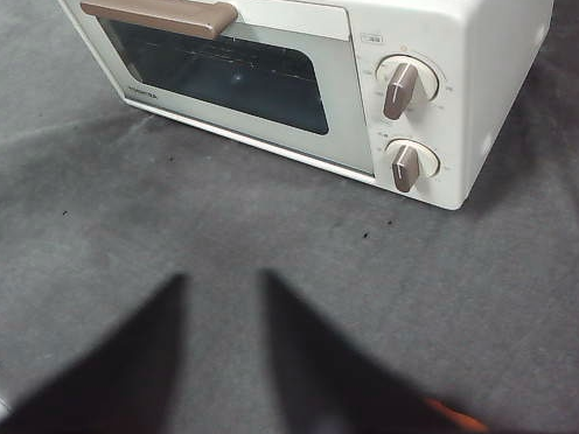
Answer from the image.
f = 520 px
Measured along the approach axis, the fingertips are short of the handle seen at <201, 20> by 252mm.
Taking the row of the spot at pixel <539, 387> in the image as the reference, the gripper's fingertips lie above it.
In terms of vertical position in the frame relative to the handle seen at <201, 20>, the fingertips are further down.
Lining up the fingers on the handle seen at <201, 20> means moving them 14mm to the left and 34mm up.
